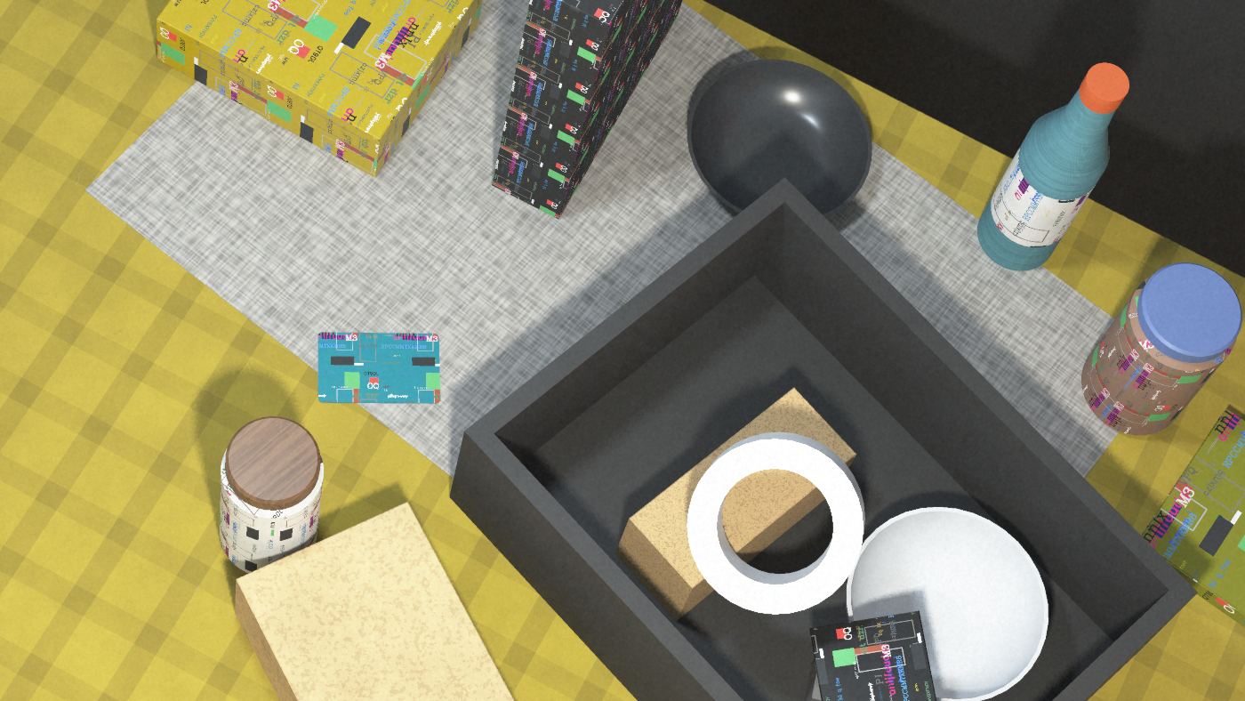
**Question:** At what distance from the camera does the card at x=379, y=367 appear?
a: 1.94 meters b: 1.10 meters
**Answer:** a: 1.94 meters

**Question:** Find the distance between the bowl at x=779, y=135 and the camera.
a: 2.06 meters b: 1.10 meters
**Answer:** a: 2.06 meters

**Question:** What depth would a depth sensor at the camera report for the surface at x=733, y=276?
a: 0.95 meters b: 1.97 meters c: 0.22 meters d: 0.46 meters
**Answer:** b: 1.97 meters

**Question:** Guess how far the bottle at x=1052, y=173 is from the lens.
a: 6.17 meters b: 1.07 meters c: 1.92 meters d: 3.44 meters
**Answer:** c: 1.92 meters

**Question:** Determine the distance from the bowl at x=779, y=135 to the bottle at x=1052, y=173.
a: 2.18 meters b: 1.04 meters c: 0.23 meters d: 0.49 meters
**Answer:** c: 0.23 meters

